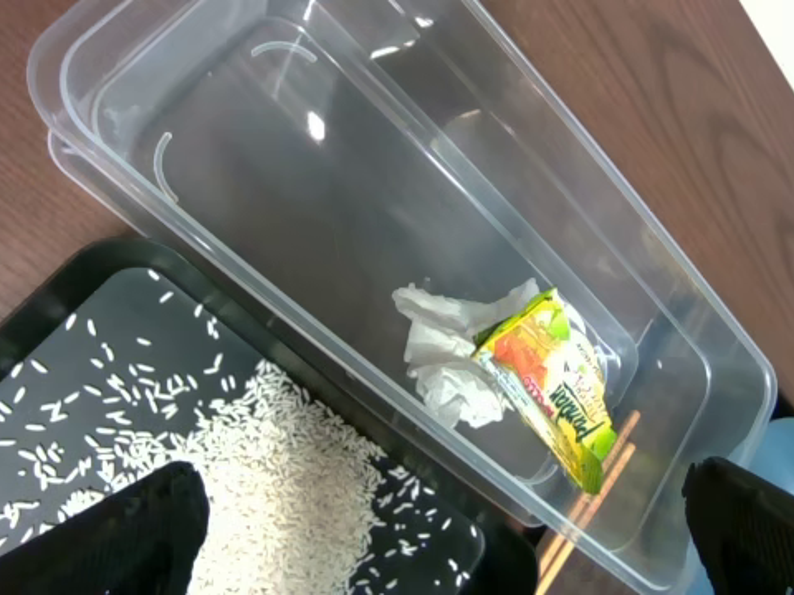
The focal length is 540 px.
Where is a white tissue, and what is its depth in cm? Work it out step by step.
Position in the image: (462, 397)
Endpoints: (465, 301), (471, 423)
Size in the image = sqrt((471 - 465)**2 + (423 - 301)**2) = 122 px
Physical size ~ 6.3 cm
Distance from the camera = focal length * physical size / size in the image = 540 * 6.3 / 122 = 27.9 cm
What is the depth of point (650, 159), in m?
0.383
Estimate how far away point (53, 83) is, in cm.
22.5
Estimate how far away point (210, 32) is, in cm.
24.3
